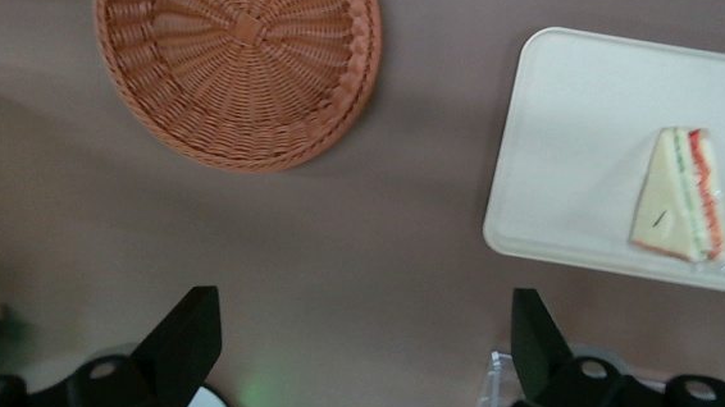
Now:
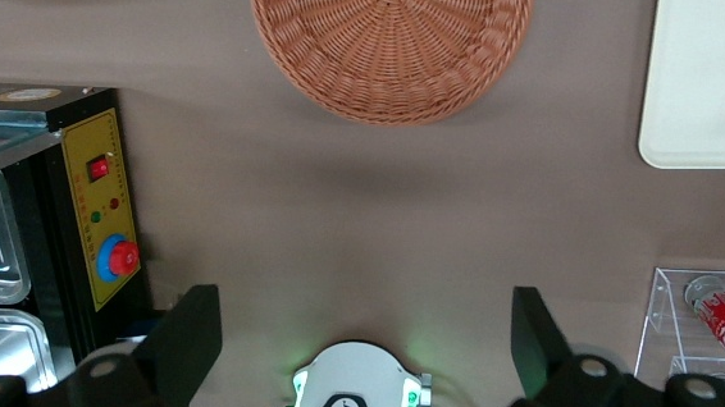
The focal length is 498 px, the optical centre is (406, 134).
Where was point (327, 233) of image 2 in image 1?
[166, 264]
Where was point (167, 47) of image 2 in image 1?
[18, 49]
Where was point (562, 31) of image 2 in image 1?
[419, 101]
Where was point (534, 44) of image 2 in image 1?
[390, 109]
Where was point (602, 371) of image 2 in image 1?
on the gripper
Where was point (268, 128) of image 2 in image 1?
[115, 148]
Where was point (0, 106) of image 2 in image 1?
out of view
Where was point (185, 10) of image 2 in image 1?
[40, 15]
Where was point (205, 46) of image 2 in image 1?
[58, 55]
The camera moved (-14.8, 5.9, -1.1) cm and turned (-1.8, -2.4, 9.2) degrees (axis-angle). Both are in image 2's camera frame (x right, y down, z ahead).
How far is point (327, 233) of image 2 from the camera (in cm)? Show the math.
Match in image 1: (166, 264)
Lens distortion: small
Without the rotation = (166, 264) rotated by (1.8, 2.4, -9.2) degrees = (215, 279)
Shift in x = 215 - 327 = -112 px
Pixels from centre = 215 - 406 = -191 px
Depth = (focal length * move right - pixels from centre * move ahead) / shift = (498 * (-14.8) - (-191) * (-1.1)) / (-112) = (-7370.4 - 210.1) / (-112) = -7580.5 / (-112) = 67.7 cm
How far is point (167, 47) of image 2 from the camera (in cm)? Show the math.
Match in image 1: (18, 49)
Lens distortion: small
Without the rotation = (18, 49) rotated by (1.8, 2.4, -9.2) degrees = (40, 96)
Shift in x = 40 - 167 = -127 px
Pixels from centre = 40 - 406 = -366 px
Depth = (focal length * move right - pixels from centre * move ahead) / shift = (498 * (-14.8) - (-366) * (-1.1)) / (-127) = (-7370.4 - 402.6) / (-127) = -7773 / (-127) = 61.2 cm
